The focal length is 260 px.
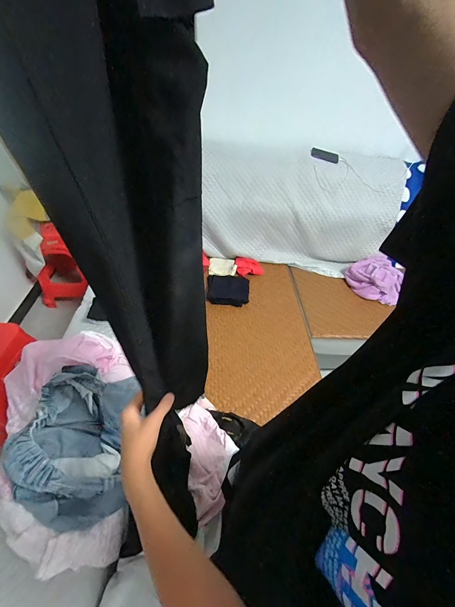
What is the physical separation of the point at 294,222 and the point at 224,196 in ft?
1.406

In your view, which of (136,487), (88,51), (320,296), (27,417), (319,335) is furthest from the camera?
(320,296)

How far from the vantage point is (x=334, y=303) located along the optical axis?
144.9cm

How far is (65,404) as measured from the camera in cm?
67.3

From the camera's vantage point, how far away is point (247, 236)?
156.5cm

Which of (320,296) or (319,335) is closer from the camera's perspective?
(319,335)

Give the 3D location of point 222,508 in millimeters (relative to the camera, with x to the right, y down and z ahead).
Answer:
(-11, 465, 597)

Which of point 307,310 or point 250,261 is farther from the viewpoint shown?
point 250,261

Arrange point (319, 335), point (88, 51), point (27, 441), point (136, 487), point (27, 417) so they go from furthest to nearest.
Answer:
point (319, 335)
point (27, 417)
point (27, 441)
point (136, 487)
point (88, 51)

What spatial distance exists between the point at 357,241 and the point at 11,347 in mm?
1850

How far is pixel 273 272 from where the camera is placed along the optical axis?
5.167 feet

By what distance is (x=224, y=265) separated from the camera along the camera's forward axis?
5.133 feet

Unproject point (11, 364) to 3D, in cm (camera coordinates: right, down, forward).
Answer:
(-87.1, 24.7, 105.8)

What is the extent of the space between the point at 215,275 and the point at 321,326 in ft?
2.059

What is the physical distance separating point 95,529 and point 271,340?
0.873 metres

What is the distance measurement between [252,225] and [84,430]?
127.0 centimetres

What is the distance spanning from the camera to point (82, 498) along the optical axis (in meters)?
0.555

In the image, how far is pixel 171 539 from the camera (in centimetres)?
31.1

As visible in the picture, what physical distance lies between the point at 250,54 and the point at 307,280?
1075mm

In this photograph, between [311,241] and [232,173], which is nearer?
[232,173]

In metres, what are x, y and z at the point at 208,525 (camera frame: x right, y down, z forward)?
(-0.044, 0.498, 0.590)

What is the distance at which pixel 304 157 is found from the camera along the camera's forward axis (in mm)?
1406

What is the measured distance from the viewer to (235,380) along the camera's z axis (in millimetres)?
1050
